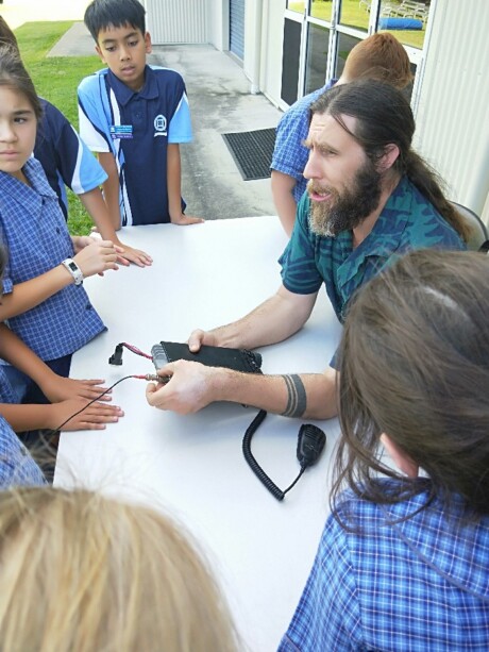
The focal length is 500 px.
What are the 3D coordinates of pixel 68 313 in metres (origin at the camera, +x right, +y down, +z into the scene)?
(-0.51, -0.04, 1.46)

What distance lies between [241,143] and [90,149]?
159 inches

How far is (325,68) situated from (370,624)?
5.68 meters

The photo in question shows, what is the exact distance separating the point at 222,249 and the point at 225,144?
4.30m

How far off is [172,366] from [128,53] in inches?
60.5

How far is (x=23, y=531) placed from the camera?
1.44ft

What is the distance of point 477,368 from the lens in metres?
0.59

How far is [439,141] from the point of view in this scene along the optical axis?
3014 millimetres

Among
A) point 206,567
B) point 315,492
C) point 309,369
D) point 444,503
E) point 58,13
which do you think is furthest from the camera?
point 58,13

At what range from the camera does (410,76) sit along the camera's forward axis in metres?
2.10

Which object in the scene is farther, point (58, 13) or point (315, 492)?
point (58, 13)

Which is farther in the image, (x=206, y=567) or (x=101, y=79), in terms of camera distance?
(x=101, y=79)

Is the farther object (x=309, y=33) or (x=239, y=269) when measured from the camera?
(x=309, y=33)

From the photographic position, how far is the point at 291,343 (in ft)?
5.09

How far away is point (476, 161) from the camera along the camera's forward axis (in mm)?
2631

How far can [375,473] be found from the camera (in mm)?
946

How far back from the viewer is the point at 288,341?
1.55 meters

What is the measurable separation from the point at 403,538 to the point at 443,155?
2.83m

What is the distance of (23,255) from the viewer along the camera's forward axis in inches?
53.9

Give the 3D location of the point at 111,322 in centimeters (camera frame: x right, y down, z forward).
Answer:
(-42, -1, 158)

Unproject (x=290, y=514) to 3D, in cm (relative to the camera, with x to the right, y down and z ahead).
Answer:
(10, 39, 103)

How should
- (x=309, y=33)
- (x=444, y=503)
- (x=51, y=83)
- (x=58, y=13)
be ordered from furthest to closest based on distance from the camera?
1. (x=58, y=13)
2. (x=51, y=83)
3. (x=309, y=33)
4. (x=444, y=503)

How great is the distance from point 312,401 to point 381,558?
0.59 metres
